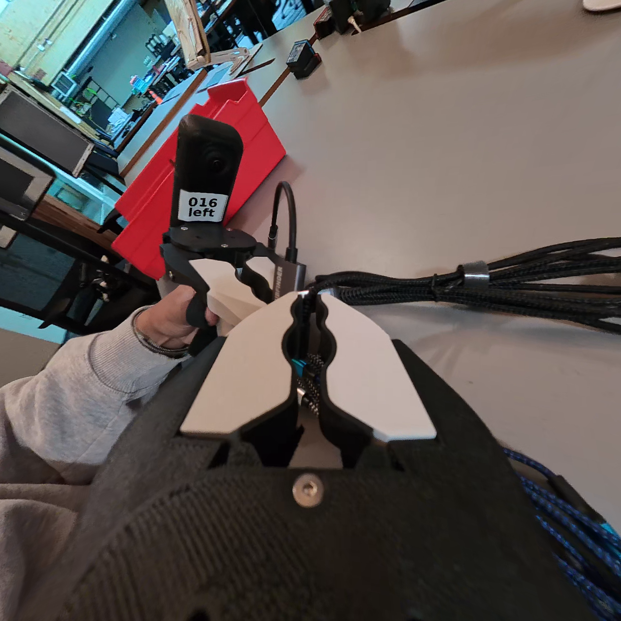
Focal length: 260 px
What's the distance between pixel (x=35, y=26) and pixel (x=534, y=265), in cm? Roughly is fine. ~679 cm
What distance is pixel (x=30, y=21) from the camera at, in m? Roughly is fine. ~3.71 m
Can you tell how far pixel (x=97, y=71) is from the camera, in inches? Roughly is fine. ~167 in
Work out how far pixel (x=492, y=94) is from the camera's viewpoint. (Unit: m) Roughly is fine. ~0.23 m
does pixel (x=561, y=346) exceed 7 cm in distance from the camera yes
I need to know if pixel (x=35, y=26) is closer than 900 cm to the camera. yes
